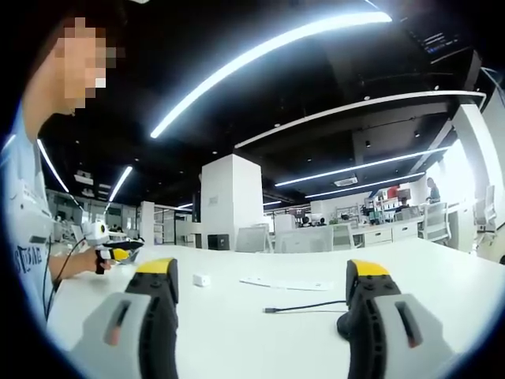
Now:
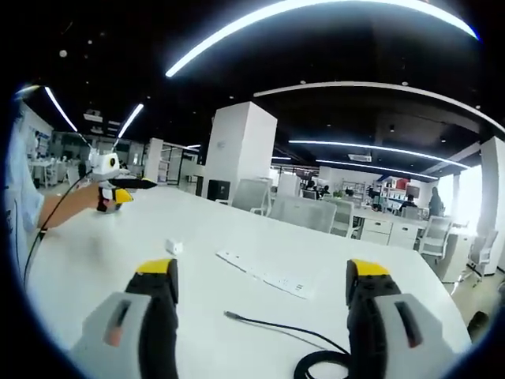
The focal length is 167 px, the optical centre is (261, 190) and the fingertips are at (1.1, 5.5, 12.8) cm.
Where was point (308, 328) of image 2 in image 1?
[336, 300]
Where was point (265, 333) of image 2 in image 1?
[299, 316]
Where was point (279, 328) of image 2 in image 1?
[312, 308]
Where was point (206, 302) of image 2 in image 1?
[244, 309]
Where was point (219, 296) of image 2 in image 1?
[252, 304]
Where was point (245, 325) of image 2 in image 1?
[281, 315]
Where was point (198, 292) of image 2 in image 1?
[234, 304]
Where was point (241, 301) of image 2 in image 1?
[272, 302]
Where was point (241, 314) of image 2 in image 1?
[278, 307]
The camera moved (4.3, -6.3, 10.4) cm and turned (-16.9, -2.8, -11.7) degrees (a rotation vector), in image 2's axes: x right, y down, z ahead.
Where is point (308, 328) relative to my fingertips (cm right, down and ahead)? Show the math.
Same point in image 1: (336, 300)
Lens distortion: too large to triangulate
Depth ≈ 20.7 cm
Right of the camera ≈ 8.3 cm
Down from the camera ≈ 24.0 cm
From the fingertips = (right, down, depth) - fingertips = (8.3, 24.0, 20.7) - (1.1, 5.5, 12.8) = (7.2, 18.5, 7.9) cm
Would closing now pinch that exact spot? no
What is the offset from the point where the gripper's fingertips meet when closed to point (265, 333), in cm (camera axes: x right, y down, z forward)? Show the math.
Same point in image 1: (299, 316)
Lens distortion: too large to triangulate
Depth ≈ 19.3 cm
Right of the camera ≈ 0.7 cm
Down from the camera ≈ 23.0 cm
From the fingertips = (right, down, depth) - fingertips = (0.7, 23.0, 19.3) - (1.1, 5.5, 12.8) = (-0.4, 17.5, 6.5) cm
Would closing now pinch that exact spot? no
